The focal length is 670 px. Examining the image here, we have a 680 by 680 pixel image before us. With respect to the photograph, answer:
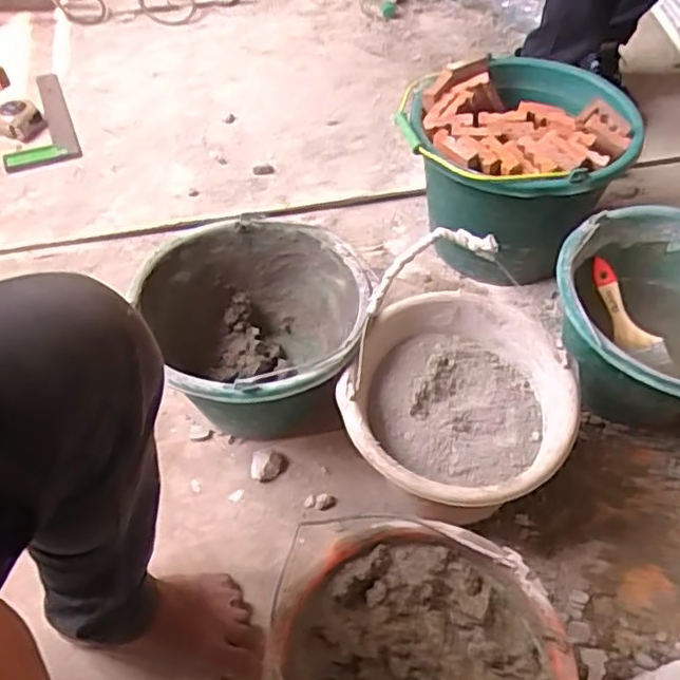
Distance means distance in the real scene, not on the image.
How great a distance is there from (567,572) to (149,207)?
833mm

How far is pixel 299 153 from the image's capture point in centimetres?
120.8

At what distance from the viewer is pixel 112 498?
17.00 inches

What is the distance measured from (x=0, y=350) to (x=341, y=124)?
1.077 meters

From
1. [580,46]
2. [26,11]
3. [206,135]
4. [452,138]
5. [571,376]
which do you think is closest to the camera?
[571,376]

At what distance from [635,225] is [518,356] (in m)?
0.270

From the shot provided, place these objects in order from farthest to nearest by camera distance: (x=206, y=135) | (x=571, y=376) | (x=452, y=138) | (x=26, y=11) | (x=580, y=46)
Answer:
(x=26, y=11), (x=206, y=135), (x=580, y=46), (x=452, y=138), (x=571, y=376)

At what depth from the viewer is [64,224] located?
1.113 m

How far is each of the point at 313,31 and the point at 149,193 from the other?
2.110 ft

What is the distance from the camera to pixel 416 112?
917mm

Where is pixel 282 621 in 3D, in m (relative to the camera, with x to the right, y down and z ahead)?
(-0.047, 0.231, 0.551)

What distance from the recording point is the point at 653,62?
1.421 m

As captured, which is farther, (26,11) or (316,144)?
(26,11)

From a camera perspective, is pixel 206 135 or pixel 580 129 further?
pixel 206 135

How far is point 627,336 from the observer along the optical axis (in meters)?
0.853

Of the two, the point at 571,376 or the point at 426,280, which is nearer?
the point at 571,376

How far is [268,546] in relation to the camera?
75.9 centimetres

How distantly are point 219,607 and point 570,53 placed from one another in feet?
3.324

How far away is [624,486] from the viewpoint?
808 millimetres

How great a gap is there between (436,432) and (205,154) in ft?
2.444

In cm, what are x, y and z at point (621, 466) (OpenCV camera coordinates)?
(34.6, 15.5, 82.5)

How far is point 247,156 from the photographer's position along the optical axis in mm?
1196

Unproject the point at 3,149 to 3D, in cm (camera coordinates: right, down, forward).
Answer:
(-60.5, -34.3, 120.7)
